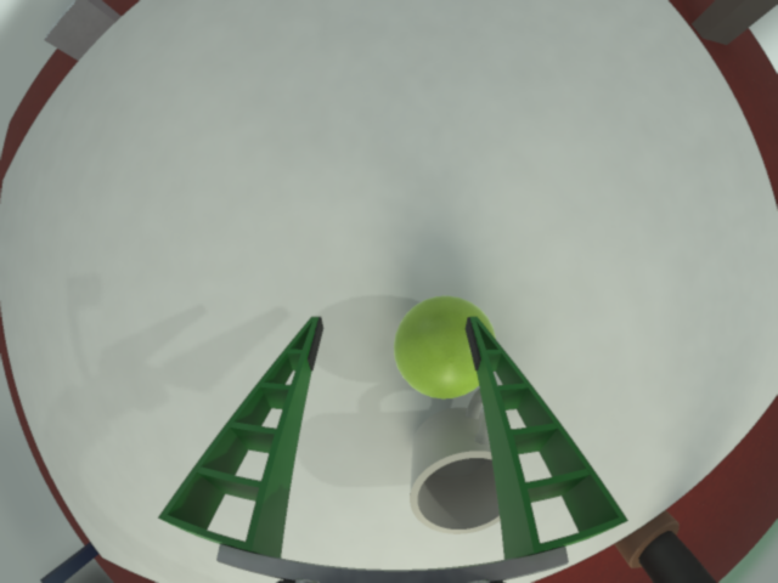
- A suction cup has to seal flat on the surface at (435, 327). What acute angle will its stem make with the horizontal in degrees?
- 54 deg.
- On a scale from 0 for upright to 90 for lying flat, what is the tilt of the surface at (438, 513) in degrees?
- 0 deg.
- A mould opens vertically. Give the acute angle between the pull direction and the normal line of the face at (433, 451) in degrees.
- 90 deg.
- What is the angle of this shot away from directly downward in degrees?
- 5 deg.
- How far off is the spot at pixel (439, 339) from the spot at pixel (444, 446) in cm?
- 7 centimeters.
